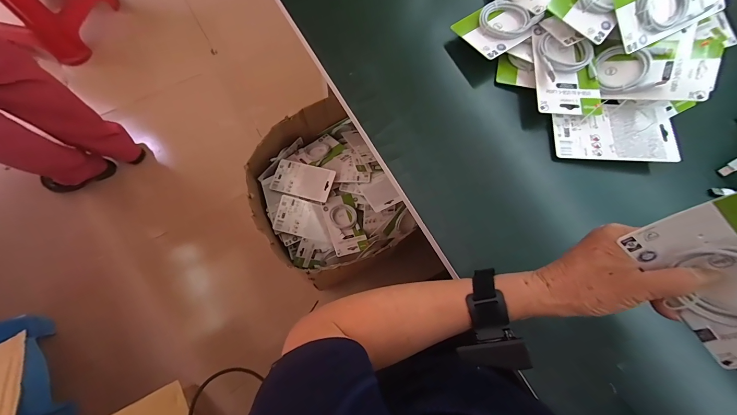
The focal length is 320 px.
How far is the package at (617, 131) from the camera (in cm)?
49.7
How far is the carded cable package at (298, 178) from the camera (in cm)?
96.0
